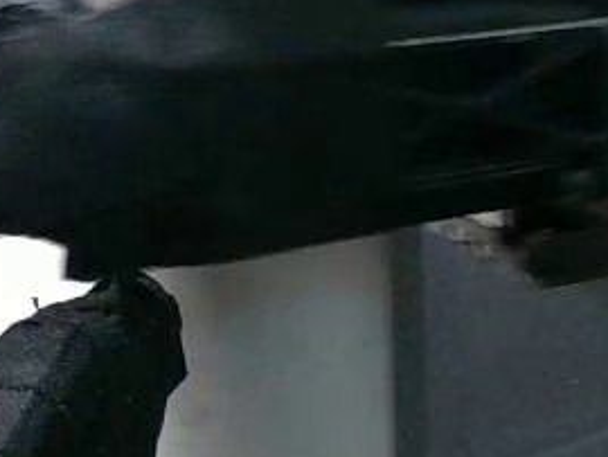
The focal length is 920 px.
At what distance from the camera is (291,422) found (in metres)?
0.134

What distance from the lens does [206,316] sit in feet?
0.404

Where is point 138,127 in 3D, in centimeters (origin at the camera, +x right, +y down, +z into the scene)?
(-1.5, -0.9, 8.6)

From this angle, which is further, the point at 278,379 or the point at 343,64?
the point at 278,379

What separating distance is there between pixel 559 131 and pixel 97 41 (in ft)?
0.157

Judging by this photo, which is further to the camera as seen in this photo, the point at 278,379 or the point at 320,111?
the point at 278,379

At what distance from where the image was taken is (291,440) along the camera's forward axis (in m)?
0.135

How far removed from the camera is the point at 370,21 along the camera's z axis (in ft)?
0.296

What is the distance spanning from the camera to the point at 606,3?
0.310ft

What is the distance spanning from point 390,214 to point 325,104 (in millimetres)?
14

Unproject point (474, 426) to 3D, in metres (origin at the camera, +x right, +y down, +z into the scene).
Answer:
(0.050, 0.057, 0.265)

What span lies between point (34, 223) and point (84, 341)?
14mm

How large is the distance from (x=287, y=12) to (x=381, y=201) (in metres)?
0.021

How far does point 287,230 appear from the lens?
0.308 feet

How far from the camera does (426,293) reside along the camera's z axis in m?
0.332

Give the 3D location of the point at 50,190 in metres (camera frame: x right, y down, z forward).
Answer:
(-0.023, -0.004, 0.088)

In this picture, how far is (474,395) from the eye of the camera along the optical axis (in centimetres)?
27.8

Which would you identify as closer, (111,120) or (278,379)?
(111,120)

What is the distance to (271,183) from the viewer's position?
91 mm

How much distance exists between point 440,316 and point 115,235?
0.236 m
